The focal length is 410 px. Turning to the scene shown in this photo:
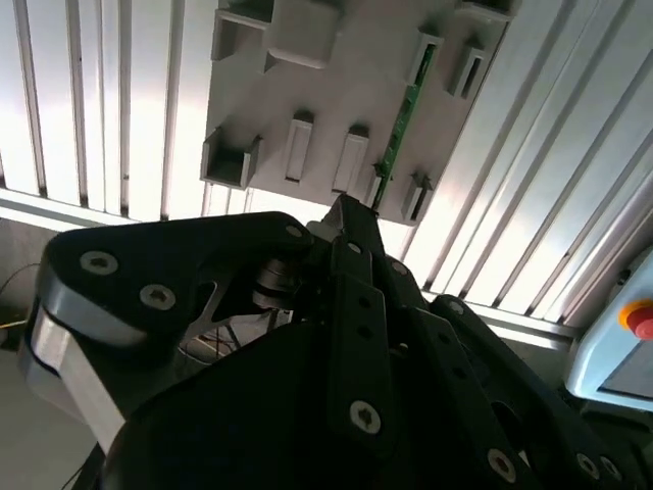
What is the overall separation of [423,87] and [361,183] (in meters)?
0.10

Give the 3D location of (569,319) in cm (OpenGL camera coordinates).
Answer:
(27.0, -8.5, -44.3)

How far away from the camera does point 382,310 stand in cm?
9.7

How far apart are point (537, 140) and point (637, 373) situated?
289 millimetres

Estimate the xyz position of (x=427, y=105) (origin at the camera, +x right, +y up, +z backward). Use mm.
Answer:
(82, 110, -326)

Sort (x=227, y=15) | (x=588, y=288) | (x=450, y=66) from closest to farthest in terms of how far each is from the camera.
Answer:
(x=227, y=15), (x=450, y=66), (x=588, y=288)

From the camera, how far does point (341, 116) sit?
333 mm

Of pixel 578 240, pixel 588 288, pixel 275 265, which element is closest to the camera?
pixel 275 265

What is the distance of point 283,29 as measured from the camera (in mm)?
179

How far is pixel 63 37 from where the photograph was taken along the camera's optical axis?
318mm

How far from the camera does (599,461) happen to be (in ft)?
0.28

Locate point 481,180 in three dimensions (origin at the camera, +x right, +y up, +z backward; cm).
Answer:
(14.1, 5.6, -36.5)

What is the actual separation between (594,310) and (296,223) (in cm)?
44.0

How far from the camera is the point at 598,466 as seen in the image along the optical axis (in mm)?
83

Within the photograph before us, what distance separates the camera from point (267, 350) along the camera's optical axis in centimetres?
7.9

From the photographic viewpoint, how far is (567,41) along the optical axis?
0.30 m

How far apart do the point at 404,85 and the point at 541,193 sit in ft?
0.54

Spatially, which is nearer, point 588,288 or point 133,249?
point 133,249

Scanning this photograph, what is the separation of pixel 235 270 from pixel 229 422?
46 millimetres

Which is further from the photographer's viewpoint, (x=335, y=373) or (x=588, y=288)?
(x=588, y=288)

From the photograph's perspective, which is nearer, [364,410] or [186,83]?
[364,410]

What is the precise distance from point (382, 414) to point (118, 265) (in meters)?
0.06

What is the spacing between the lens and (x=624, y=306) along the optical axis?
380 mm
